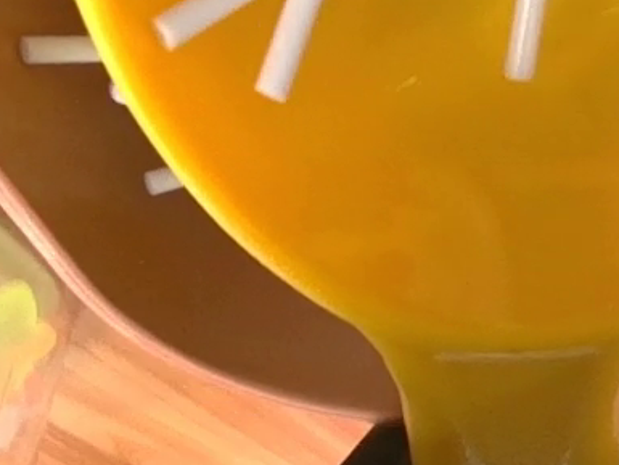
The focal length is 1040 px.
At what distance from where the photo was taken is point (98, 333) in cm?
20.5

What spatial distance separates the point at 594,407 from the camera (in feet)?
0.31

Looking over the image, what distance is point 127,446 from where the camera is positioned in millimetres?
241

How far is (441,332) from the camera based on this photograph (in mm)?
91

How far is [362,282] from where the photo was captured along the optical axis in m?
0.09

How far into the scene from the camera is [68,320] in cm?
19.9

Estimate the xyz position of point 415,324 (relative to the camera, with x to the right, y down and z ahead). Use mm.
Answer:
(10, 8, 92)

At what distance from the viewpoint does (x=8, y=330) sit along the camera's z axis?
182 mm

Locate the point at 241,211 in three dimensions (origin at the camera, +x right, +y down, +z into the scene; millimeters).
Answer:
(-5, -2, 91)

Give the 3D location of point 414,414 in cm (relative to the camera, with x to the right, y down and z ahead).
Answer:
(1.0, 1.8, 10.0)

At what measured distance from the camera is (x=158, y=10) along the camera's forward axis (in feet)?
0.28

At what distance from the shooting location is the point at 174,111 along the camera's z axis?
0.09 metres
